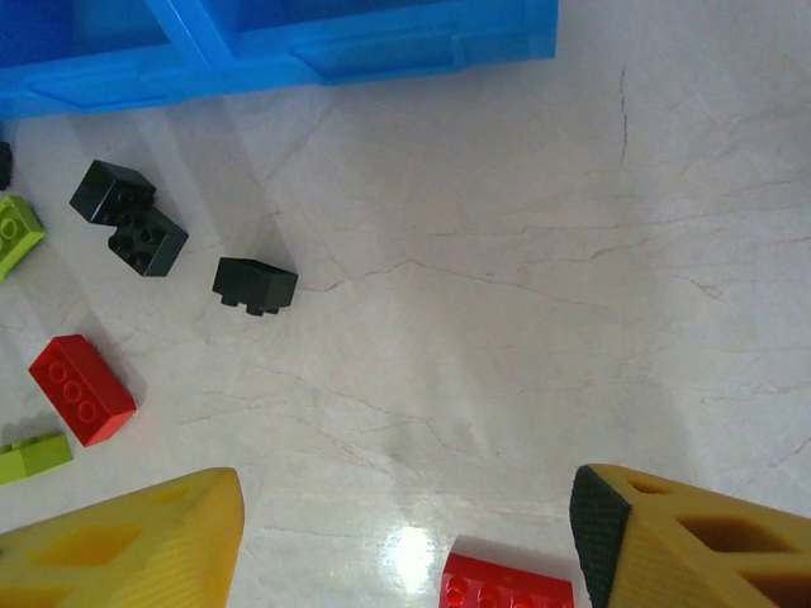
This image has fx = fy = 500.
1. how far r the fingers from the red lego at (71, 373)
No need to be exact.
29 centimeters
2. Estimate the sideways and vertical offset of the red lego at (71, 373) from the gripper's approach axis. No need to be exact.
left by 20 centimeters, down by 10 centimeters
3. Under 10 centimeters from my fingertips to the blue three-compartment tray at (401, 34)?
no
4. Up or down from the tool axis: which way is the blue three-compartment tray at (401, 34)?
up
